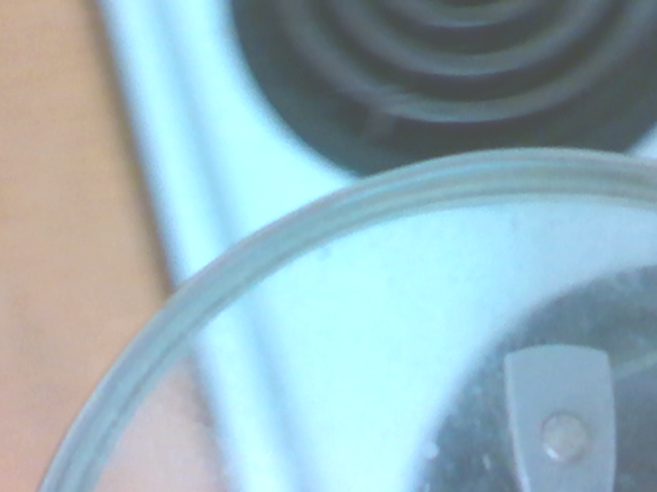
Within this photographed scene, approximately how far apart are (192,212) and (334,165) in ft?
0.170

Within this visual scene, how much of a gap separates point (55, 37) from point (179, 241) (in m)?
0.088

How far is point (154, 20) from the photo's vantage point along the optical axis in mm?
421

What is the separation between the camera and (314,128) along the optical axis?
40.8 cm

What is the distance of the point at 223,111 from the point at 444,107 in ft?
0.258

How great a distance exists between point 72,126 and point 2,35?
0.143ft

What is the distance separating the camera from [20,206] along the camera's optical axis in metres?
0.409

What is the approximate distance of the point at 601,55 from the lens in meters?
0.400

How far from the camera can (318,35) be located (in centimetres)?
40.7

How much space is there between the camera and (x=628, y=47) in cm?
40.1

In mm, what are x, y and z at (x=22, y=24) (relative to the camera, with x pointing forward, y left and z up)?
(420, 111, 80)

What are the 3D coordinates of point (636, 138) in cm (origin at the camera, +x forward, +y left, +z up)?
(40.3, -10.5, 3.7)

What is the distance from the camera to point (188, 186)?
1.345 ft

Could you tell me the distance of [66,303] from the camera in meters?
0.403

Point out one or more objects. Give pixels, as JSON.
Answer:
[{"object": "lid", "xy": [322, 349]}]
